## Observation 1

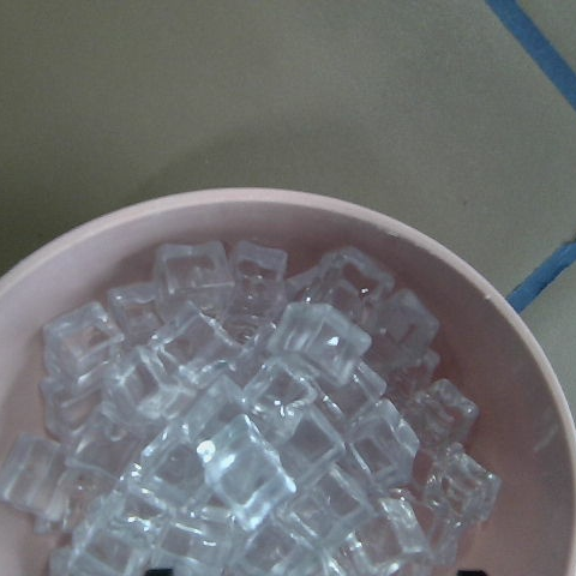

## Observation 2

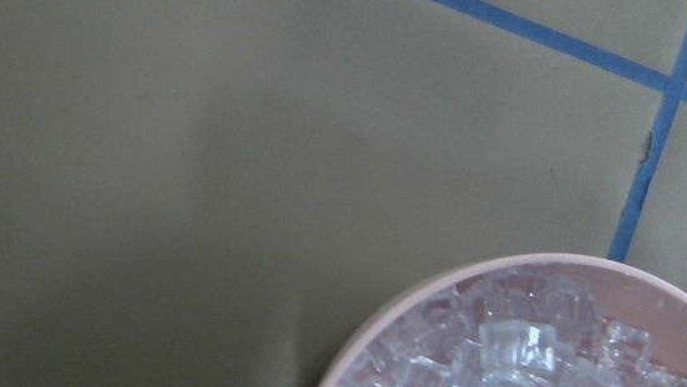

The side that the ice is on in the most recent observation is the right.
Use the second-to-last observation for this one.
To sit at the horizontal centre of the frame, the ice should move right.
